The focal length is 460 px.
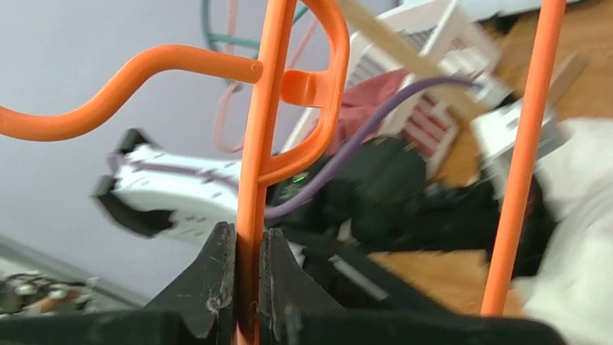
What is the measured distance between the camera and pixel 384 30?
53.2 centimetres

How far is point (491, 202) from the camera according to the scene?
377mm

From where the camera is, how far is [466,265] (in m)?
0.616

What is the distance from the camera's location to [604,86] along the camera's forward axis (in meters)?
0.598

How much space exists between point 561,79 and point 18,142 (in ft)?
2.836

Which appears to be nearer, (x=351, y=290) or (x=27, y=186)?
(x=351, y=290)

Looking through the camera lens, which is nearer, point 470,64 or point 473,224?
point 473,224

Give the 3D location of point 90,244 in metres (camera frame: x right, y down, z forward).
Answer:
(-0.426, 0.143, 0.853)

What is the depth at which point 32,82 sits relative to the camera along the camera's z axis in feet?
2.500

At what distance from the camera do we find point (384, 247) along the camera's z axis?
0.386 metres

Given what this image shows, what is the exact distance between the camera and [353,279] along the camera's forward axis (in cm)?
71.3

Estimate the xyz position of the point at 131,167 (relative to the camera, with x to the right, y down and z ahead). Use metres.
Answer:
(-0.194, -0.006, 0.485)

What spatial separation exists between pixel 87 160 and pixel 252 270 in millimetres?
818

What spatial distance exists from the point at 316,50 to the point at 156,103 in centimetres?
35.4

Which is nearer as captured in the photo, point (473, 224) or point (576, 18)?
point (473, 224)

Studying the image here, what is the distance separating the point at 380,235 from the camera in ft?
1.215

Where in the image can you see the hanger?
[266, 132]

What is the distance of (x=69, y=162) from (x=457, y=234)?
2.340ft
